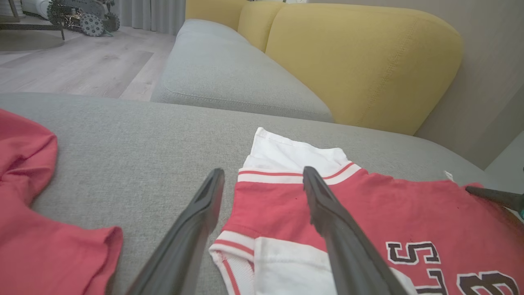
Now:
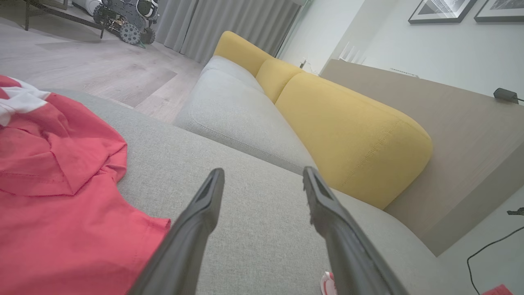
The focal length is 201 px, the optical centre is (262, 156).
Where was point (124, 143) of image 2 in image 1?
[51, 136]
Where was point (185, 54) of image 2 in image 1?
[157, 30]
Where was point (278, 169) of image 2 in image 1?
[280, 118]
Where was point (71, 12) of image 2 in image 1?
[25, 22]
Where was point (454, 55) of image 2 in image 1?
out of view
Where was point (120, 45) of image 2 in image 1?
[85, 40]
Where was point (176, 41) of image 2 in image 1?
[143, 19]
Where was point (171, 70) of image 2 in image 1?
[146, 50]
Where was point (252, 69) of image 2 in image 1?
[231, 23]
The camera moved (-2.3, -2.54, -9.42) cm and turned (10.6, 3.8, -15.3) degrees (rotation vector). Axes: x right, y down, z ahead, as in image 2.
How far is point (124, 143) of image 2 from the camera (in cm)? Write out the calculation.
Same point in image 1: (51, 136)
Lens distortion: too large to triangulate
Estimated depth: about 27.7 cm
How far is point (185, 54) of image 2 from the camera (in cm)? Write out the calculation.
Same point in image 1: (157, 30)
Lens distortion: small
Corrected for the turn = (157, 30) rotated by (-10.6, -3.8, 15.3) degrees = (182, 51)
Shift in x = 182 - 185 = -3 px, too small to triangulate
Estimated depth: about 318.2 cm
